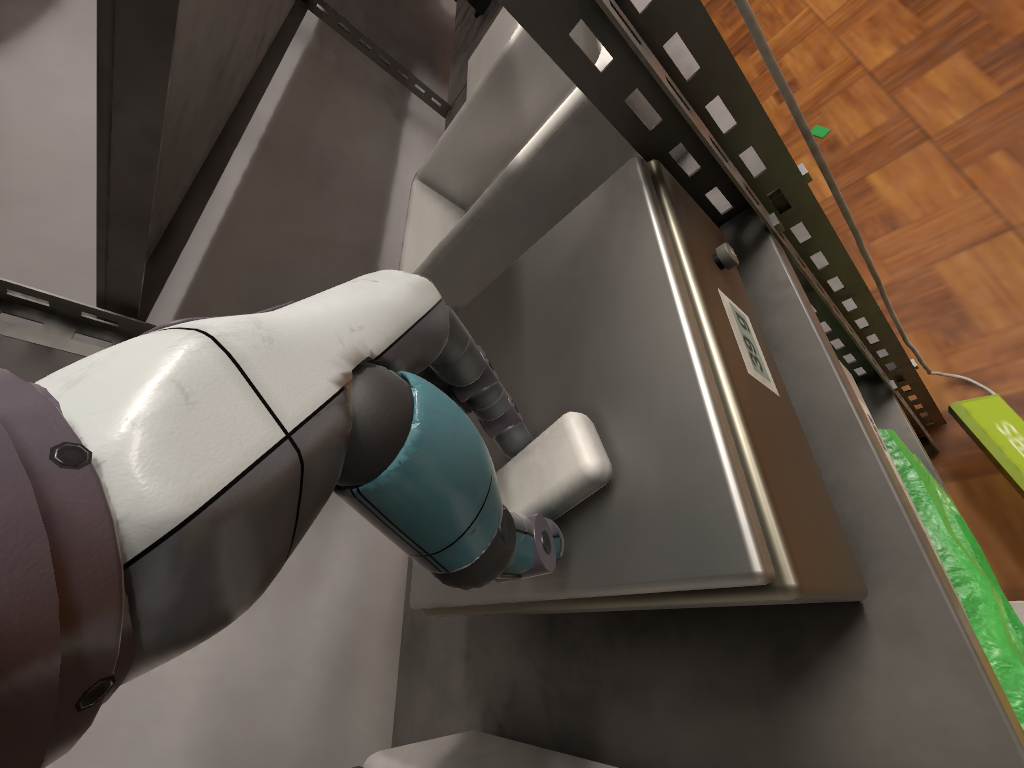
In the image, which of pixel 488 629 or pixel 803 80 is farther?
pixel 803 80

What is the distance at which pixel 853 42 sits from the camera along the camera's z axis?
1096mm

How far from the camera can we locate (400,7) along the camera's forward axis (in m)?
1.382

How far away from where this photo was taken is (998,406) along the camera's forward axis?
2.025 feet

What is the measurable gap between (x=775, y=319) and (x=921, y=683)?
0.198m

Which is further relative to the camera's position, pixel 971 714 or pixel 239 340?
pixel 971 714

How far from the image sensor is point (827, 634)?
0.680ft

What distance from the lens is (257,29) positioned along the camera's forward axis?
619 millimetres

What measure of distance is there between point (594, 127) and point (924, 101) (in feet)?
3.561

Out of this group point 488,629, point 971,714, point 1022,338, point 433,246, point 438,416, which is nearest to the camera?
point 438,416

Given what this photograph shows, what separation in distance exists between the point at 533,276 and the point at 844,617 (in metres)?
0.262

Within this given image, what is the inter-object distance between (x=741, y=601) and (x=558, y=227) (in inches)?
9.57

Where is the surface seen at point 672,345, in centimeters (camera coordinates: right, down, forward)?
(7.4, -1.8, 19.0)

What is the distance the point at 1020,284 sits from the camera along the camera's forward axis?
72.6cm

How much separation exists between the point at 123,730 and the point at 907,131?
165.8 centimetres

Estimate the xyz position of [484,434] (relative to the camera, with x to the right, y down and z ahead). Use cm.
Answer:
(-1.9, 3.5, 28.4)

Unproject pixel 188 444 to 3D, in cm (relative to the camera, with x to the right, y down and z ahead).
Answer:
(-4.8, 0.9, 6.2)

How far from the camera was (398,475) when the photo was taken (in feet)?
0.314

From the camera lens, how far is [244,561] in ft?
0.221

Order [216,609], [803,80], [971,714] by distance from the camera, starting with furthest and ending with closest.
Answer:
[803,80]
[971,714]
[216,609]

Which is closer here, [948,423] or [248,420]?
[248,420]

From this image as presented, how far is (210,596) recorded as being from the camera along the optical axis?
6.3 centimetres

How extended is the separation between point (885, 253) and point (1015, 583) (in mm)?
645
